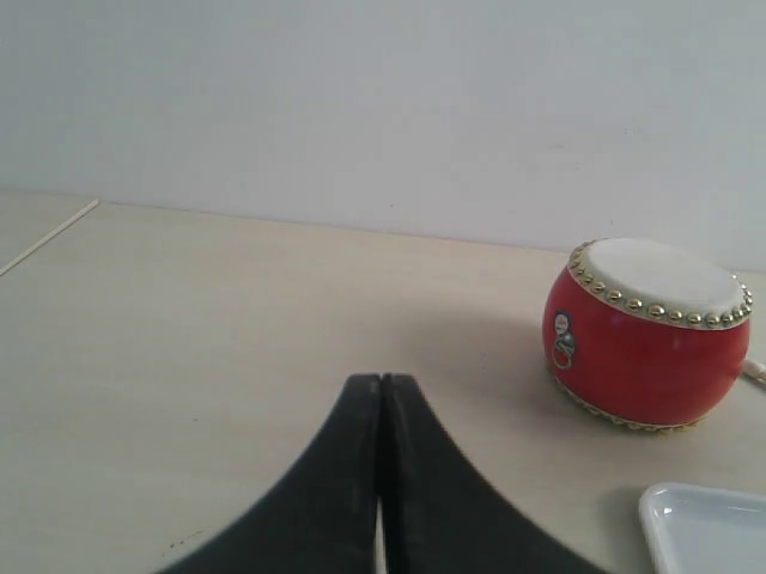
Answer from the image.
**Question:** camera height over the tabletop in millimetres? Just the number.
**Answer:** 291

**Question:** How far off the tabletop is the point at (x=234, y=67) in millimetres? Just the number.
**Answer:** 177

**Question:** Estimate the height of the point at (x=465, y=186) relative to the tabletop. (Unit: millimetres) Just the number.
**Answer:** 67

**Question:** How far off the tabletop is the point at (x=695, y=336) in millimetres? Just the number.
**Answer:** 91

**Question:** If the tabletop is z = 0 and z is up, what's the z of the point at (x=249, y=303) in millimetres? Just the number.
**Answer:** 0

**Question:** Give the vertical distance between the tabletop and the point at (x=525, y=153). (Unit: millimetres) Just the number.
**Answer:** 113

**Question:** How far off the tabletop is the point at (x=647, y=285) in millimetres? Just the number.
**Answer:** 109

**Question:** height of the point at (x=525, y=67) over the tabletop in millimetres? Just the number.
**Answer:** 205

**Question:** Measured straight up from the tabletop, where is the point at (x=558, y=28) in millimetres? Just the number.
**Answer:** 245

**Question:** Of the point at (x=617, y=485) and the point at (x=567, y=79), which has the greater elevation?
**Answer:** point at (x=567, y=79)

